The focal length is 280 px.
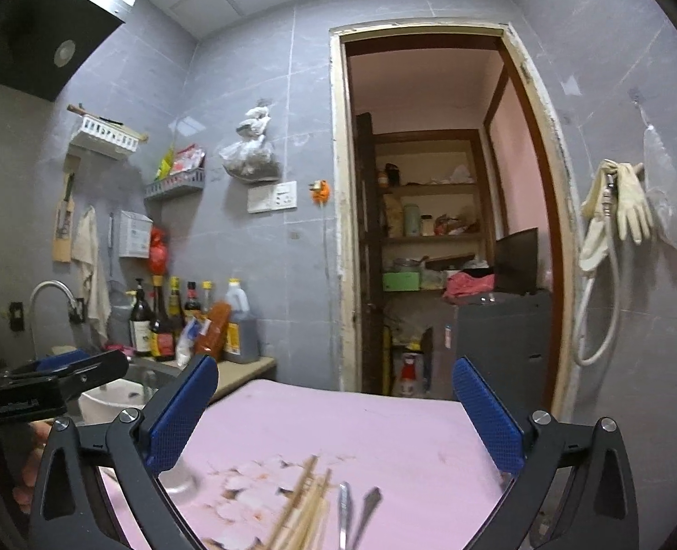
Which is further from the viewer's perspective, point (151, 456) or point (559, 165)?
point (559, 165)

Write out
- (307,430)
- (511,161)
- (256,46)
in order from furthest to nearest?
(511,161), (256,46), (307,430)

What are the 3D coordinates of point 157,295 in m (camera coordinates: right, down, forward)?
(-0.562, 0.064, 0.748)

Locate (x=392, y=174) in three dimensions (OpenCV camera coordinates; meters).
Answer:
(0.411, -0.759, 2.013)

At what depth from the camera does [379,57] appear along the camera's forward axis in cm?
144.6

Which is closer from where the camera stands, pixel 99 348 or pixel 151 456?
pixel 151 456

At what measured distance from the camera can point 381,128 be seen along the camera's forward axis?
2008 millimetres

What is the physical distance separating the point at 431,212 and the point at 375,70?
3.771 feet

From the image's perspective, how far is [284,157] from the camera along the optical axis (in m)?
0.850

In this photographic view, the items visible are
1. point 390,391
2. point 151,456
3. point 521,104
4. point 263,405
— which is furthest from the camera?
point 390,391

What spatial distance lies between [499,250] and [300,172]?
3.968 feet

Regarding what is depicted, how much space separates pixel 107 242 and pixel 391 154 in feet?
6.716

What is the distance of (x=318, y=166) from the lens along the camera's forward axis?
0.825 meters

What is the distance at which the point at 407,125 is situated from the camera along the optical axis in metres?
1.956

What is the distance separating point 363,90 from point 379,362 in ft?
6.531

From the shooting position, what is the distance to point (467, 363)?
3.83 inches

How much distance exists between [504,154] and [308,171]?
4.547 ft

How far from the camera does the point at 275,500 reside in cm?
23.6

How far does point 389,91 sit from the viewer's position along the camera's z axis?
185.0cm

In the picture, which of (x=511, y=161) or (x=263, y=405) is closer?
(x=263, y=405)

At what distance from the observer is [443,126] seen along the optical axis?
6.148 feet

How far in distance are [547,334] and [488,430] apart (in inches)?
49.49

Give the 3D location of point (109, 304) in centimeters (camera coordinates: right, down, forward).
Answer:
(-73.4, 9.4, 68.0)
